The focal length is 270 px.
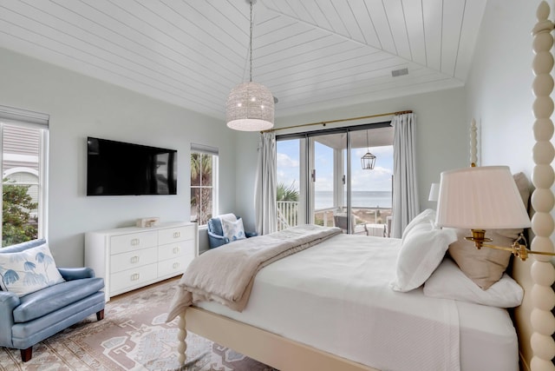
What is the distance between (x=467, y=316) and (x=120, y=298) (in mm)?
3467

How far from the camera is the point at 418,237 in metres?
1.52

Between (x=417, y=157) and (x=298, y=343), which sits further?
(x=417, y=157)

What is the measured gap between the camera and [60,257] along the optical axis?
3094 millimetres

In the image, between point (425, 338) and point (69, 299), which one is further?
point (69, 299)

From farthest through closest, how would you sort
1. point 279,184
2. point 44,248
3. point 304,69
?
point 279,184, point 304,69, point 44,248

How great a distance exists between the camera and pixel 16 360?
6.72 feet

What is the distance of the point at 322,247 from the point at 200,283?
114 cm

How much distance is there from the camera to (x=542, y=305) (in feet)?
2.69

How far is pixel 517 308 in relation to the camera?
1.25 m

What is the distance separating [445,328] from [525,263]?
1.43 ft

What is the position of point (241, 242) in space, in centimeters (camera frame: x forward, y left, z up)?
(236, 31, -50)

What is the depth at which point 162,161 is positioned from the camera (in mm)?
4117

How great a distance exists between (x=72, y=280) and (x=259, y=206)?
3.13 m

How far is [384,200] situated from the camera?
14.2ft

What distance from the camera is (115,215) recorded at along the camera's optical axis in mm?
3635

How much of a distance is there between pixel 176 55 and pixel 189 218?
8.48 ft

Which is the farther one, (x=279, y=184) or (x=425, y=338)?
(x=279, y=184)

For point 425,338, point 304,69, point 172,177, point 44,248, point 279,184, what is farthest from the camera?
point 279,184

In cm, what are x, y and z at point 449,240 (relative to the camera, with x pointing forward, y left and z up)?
(143, -91, -29)

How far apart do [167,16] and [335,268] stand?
270 cm

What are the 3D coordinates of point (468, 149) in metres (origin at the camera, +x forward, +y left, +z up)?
(3.46, -2.45, 0.47)

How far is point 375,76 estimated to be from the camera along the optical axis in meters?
3.57
